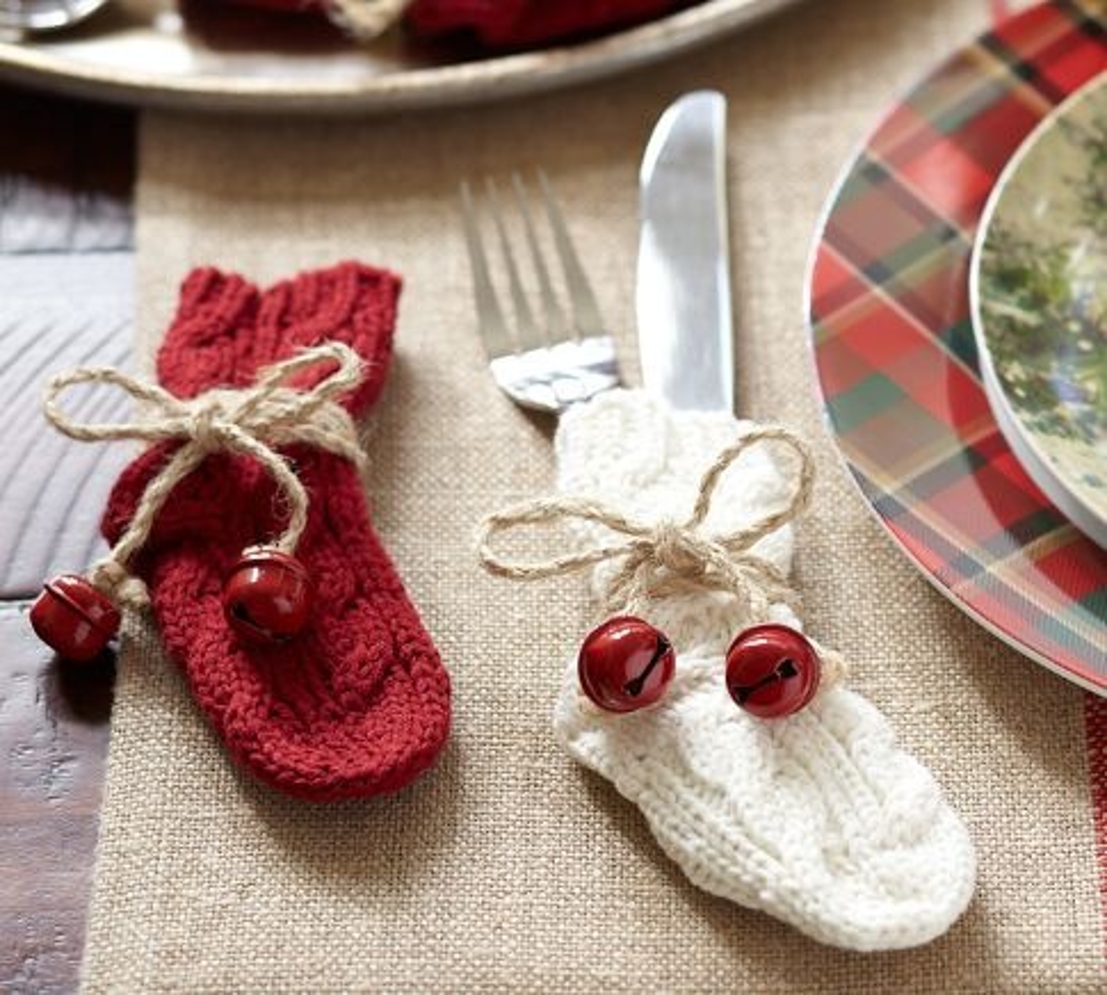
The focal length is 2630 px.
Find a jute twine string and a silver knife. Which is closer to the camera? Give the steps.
Jute twine string: pixel (674, 544), depth ≈ 47.1 cm
Silver knife: pixel (685, 259), depth ≈ 53.9 cm
Depths: 47.1 < 53.9
Closer to the camera: jute twine string
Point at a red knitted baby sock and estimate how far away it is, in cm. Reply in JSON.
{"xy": [231, 505], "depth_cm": 49.2}
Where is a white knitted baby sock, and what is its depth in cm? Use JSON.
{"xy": [733, 765], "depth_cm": 45.7}
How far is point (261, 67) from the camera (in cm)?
57.0
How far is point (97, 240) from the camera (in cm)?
55.8
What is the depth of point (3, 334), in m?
0.539
